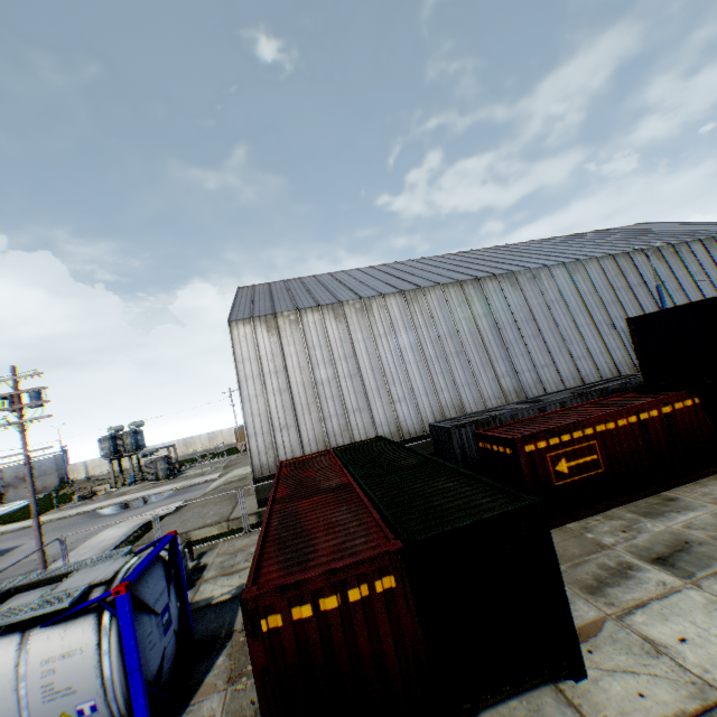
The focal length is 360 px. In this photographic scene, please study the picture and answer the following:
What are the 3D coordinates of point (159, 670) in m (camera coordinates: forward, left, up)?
(7.36, 4.08, -6.40)

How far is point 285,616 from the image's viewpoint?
538cm

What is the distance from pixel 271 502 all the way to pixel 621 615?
8502 mm

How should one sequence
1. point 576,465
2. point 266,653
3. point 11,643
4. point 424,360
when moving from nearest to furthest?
point 266,653, point 11,643, point 576,465, point 424,360

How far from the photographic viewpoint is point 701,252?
29.1 meters

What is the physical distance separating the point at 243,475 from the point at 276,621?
2693cm

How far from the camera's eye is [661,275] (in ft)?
91.2

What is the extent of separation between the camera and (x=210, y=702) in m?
7.39

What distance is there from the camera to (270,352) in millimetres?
22047

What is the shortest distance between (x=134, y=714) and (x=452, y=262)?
32.9 meters

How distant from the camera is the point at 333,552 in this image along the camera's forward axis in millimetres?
6414

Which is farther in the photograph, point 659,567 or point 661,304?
point 661,304

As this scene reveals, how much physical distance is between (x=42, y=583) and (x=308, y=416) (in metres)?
13.7

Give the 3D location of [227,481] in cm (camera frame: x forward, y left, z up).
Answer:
(2928, 1066, -1002)

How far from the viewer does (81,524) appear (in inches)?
1123

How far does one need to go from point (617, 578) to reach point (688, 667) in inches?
100

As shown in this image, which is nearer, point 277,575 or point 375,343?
point 277,575

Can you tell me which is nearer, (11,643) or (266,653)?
(266,653)

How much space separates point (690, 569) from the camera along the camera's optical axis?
812 cm

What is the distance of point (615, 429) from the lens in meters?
12.1

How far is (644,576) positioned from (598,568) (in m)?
0.91

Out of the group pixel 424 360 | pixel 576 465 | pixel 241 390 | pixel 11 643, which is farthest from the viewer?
pixel 424 360

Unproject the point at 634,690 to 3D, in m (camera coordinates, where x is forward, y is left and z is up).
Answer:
(5.72, -4.41, -5.30)
